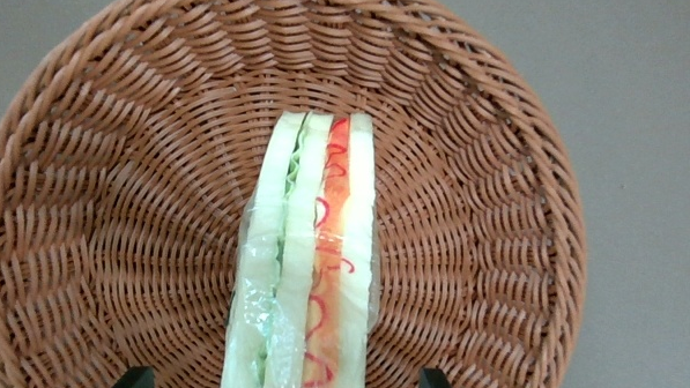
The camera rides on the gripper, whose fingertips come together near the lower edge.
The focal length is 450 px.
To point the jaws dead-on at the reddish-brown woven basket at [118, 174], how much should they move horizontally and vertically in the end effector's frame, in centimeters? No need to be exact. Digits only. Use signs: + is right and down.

[-10, -7]

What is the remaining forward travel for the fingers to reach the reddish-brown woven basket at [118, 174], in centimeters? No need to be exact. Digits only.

10

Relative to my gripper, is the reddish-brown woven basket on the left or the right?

left

